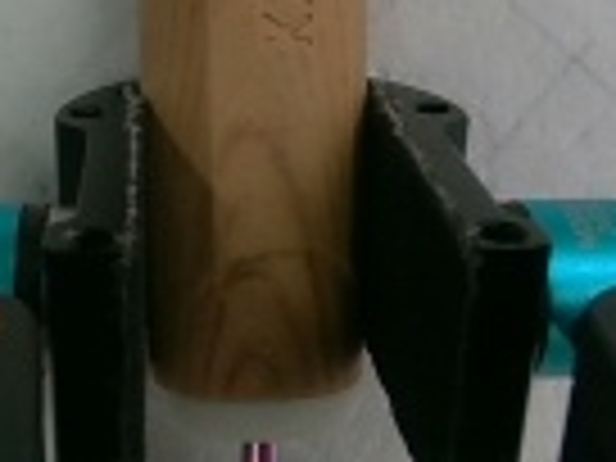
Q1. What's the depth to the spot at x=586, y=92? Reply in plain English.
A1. The depth of the spot at x=586, y=92 is 11.3 centimetres.

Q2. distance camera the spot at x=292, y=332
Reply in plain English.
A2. The scene depth at the spot at x=292, y=332 is 8.8 centimetres.

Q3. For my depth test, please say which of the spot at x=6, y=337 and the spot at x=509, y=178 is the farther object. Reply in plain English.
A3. Between the spot at x=509, y=178 and the spot at x=6, y=337, the one that lies farther from the camera is the spot at x=509, y=178.

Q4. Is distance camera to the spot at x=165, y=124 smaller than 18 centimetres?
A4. yes

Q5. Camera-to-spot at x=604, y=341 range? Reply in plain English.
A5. In this image, the depth of the spot at x=604, y=341 is roughly 7.1 centimetres.

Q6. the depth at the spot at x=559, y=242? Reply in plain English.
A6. The spot at x=559, y=242 appears at a camera distance of 8.3 centimetres.

